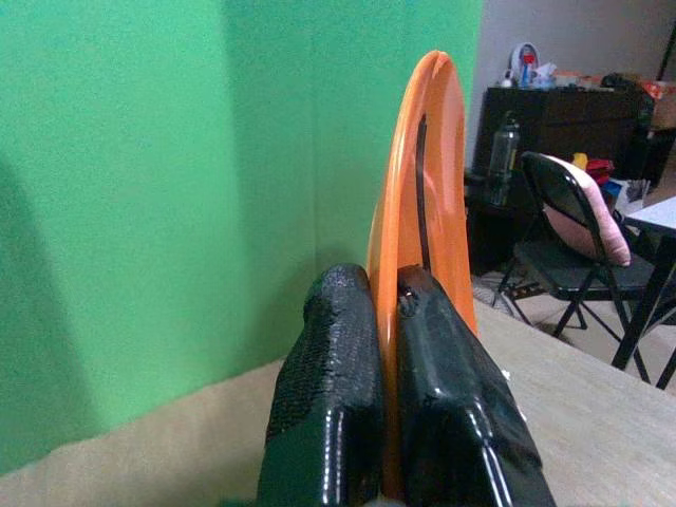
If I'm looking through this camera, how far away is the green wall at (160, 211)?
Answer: Approx. 26.1 cm
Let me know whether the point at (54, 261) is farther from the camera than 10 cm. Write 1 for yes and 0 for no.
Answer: 1
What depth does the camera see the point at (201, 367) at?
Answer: Approx. 32.6 cm
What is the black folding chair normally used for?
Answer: It is used for sitting on, and can be folded away for storage.
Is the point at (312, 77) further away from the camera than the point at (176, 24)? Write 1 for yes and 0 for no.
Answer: 1
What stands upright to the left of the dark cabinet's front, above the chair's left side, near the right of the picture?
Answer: A clear bottle
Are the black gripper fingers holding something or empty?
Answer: Holding something
